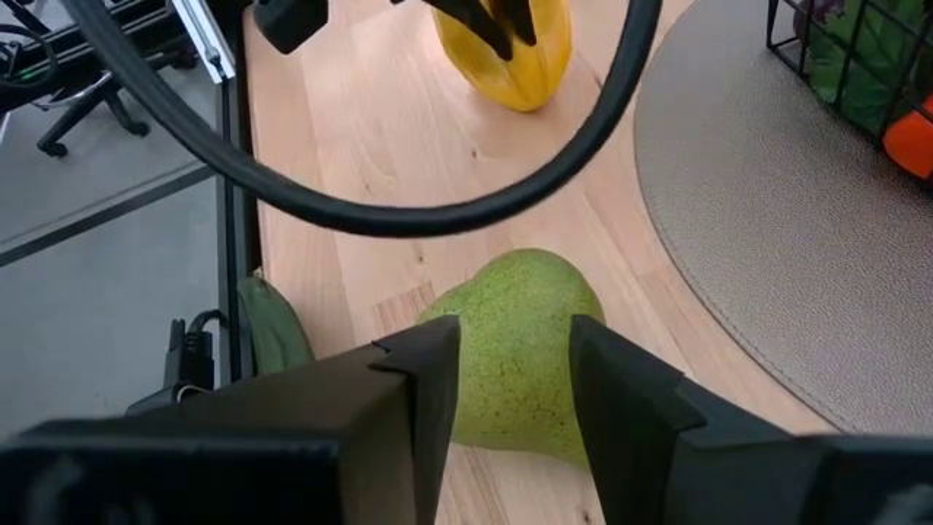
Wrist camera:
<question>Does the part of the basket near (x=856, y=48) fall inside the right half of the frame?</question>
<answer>Yes</answer>
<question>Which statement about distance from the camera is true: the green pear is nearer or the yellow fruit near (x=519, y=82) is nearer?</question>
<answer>The green pear is nearer</answer>
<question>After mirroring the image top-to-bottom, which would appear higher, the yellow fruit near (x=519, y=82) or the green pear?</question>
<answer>The green pear</answer>
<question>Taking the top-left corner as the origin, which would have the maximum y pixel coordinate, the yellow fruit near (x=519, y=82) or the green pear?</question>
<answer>The green pear</answer>
